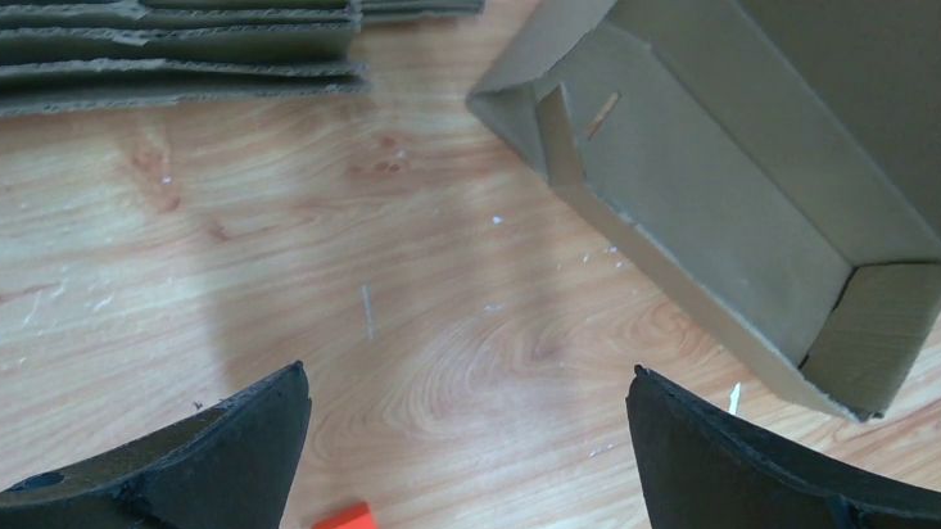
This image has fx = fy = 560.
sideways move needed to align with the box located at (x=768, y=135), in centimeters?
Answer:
15.0 cm to the right
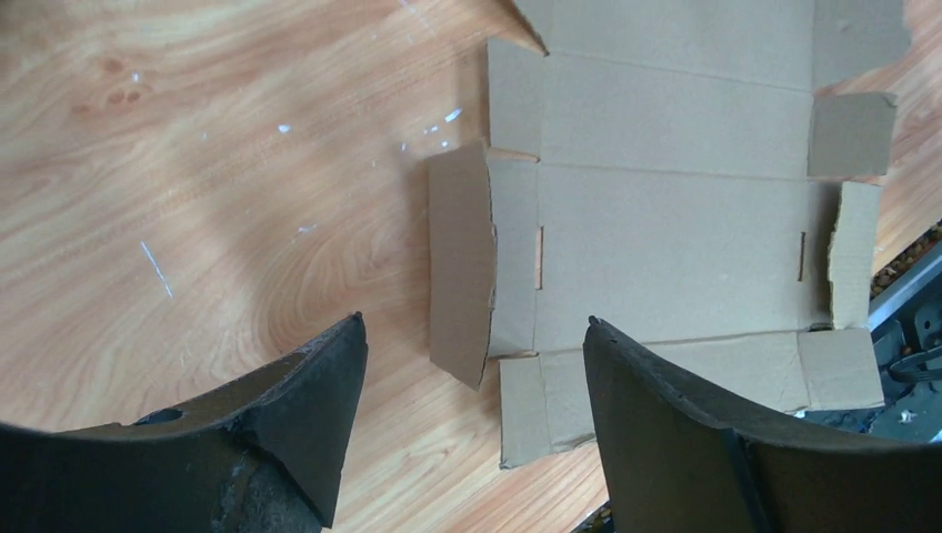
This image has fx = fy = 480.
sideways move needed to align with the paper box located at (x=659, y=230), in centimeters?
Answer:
9.5 cm to the right
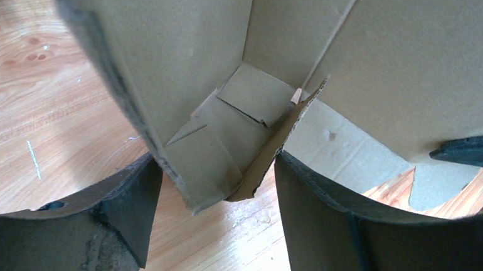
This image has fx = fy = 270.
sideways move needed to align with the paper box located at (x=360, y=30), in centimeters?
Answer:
6.6 cm to the right
